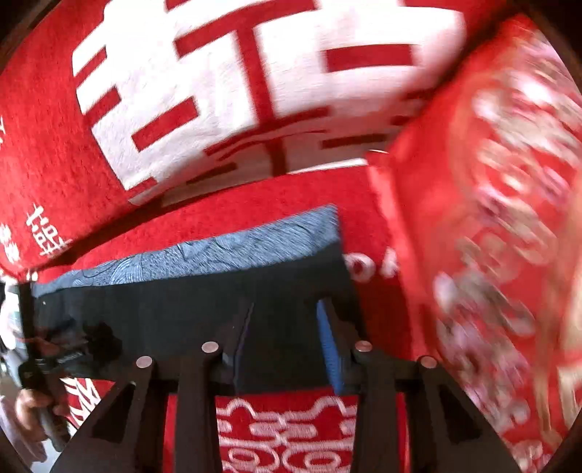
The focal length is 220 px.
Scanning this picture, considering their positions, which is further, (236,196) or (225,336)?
(236,196)

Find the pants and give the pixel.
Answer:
(164,313)

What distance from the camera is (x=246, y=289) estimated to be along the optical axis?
18.7 cm

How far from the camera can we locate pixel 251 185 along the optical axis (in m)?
0.22

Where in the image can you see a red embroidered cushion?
(491, 218)

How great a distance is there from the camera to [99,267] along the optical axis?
0.23 meters

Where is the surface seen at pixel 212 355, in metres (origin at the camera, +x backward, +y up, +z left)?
(-0.074, -0.041, 0.028)

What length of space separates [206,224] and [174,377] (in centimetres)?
17.1

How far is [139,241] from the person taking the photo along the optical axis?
226mm

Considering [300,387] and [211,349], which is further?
[300,387]

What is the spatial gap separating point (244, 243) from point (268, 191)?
0.06m

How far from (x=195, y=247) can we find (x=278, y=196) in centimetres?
9.5

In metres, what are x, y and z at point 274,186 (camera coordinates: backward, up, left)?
(-0.213, 0.060, 0.012)

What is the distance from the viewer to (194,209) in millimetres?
221

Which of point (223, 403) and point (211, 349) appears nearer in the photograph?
point (211, 349)

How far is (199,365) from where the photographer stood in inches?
2.67

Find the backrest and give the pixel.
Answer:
[218,91]

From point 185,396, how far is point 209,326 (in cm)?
13.5

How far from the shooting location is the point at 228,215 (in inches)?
8.38

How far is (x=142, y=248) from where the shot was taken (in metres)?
0.22
